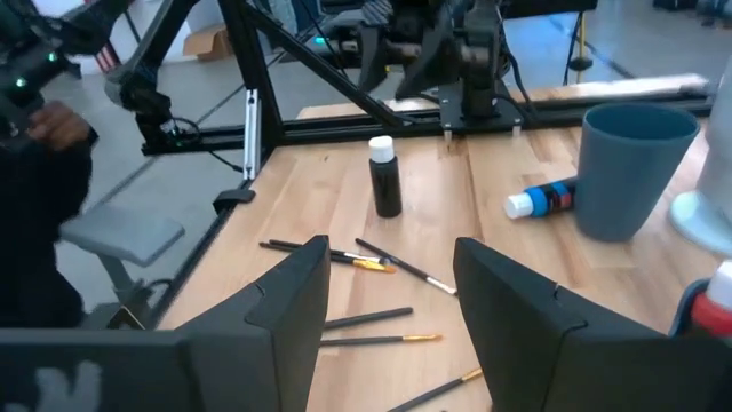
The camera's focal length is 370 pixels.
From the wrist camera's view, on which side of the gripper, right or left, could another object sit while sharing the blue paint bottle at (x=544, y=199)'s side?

right

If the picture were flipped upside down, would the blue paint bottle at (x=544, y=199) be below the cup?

no

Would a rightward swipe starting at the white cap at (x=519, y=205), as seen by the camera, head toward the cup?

yes

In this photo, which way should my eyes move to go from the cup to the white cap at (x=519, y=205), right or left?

left

